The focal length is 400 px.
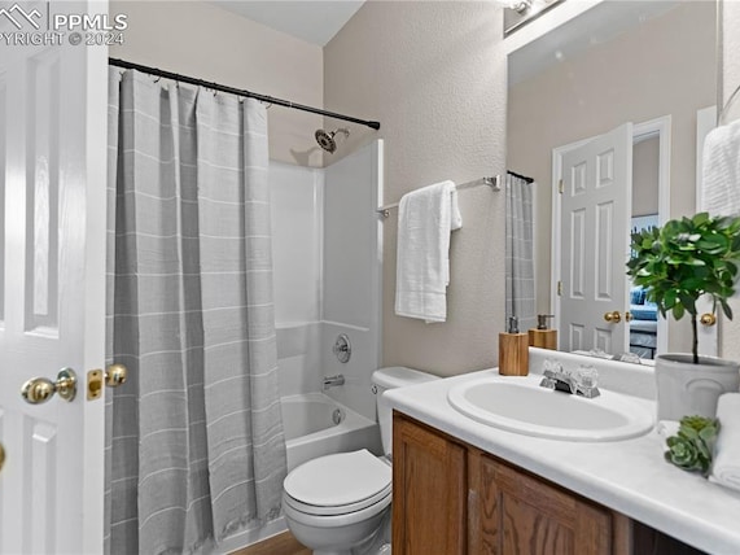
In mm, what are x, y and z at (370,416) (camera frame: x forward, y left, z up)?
(2145, -2, -742)

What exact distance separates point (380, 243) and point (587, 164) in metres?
1.10

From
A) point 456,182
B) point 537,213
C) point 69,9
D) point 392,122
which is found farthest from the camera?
point 392,122

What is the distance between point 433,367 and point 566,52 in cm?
126

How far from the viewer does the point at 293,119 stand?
2617 mm

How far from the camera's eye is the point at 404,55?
194 cm

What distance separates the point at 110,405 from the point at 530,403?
1516 millimetres

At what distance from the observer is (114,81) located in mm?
1618

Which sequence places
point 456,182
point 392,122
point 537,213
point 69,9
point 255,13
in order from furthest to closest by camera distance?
point 255,13 → point 392,122 → point 456,182 → point 537,213 → point 69,9

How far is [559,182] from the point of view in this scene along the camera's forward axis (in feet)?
4.20

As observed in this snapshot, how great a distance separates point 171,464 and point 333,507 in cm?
77

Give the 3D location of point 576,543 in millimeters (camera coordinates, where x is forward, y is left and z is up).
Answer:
(690, -358, -463)

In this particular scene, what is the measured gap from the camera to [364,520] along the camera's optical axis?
1390 mm

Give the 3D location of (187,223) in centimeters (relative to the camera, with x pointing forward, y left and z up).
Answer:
(181, 81, 24)

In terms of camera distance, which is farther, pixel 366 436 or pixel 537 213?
pixel 366 436

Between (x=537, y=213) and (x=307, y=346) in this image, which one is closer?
(x=537, y=213)

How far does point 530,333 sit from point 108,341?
1.55 meters

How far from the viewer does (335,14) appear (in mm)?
2391

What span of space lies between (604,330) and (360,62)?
1.96 metres

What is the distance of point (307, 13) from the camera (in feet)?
7.85

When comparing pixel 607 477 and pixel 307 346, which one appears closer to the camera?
pixel 607 477

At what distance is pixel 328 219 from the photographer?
2678 millimetres

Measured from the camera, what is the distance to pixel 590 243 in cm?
119
